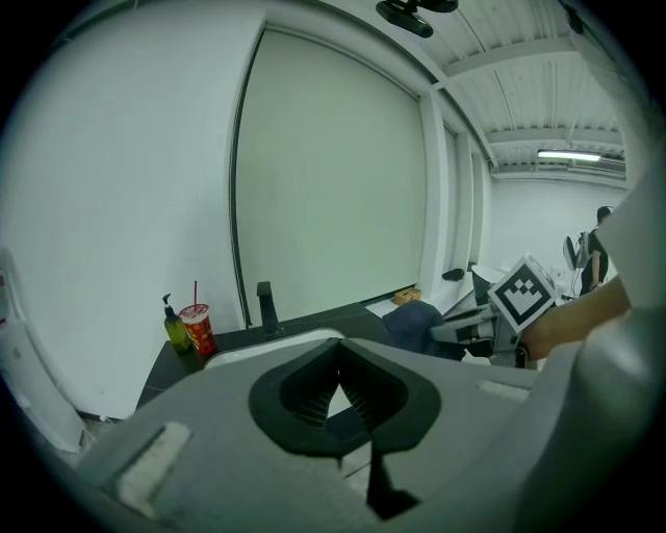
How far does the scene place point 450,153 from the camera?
143.8cm

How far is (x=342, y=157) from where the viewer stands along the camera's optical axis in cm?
81.9

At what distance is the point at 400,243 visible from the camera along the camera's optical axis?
1206mm

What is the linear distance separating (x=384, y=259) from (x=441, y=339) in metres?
0.989

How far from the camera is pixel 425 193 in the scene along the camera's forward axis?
49.09 inches

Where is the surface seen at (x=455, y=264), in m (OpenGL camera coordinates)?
(1.679, -0.016, -1.842)

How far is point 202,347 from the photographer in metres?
0.331

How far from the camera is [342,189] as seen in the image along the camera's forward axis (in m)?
0.872

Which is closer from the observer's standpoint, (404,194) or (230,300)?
(230,300)

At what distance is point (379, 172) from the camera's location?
962mm

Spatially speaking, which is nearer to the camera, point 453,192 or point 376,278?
point 376,278

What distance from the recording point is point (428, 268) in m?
1.344

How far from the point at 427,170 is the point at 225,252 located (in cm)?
164.5

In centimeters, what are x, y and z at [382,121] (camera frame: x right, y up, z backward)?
(35.7, 104.0, -87.8)

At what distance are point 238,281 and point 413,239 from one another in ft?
4.415

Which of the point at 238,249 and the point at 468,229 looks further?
the point at 468,229

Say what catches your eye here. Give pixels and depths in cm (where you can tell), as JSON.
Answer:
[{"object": "cloth", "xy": [413, 325], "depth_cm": 23.2}, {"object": "soap bottle", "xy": [176, 329]}]

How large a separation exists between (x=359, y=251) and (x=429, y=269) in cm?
80.1
